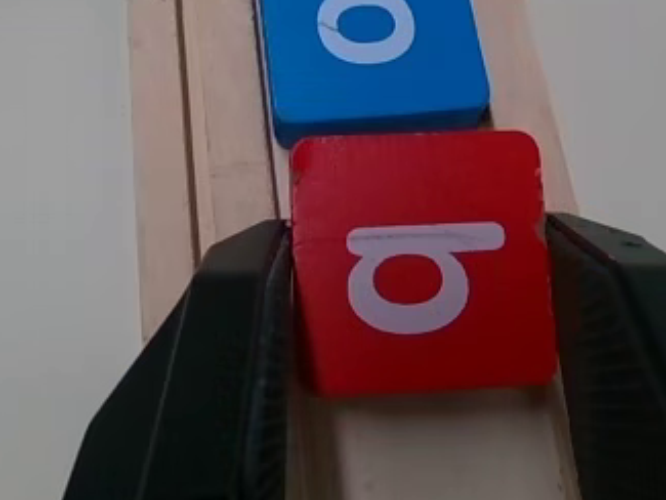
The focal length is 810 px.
Is the wooden tray at <207, 68> more distant from the camera than 20 centimetres? (yes/no) Answer: no
Camera-to-pixel <490, 238> range? Roughly is fine. Answer: 9 centimetres from the camera.
Tell me the distance from the camera to pixel <179, 232>. Roughly is fine. Answer: Estimated at 11 centimetres.
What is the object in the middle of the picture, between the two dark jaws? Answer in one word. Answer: Block
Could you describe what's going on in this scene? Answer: Two black gripper fingers are on either side of a red block marked with a pale letter. A blue block with a pale rounded letter sits just beyond it, and both are on a long piece of pale wood with a groove along it. The surface around the wood is a plain light grey.
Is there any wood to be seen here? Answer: Yes, pale wood under the blocks.
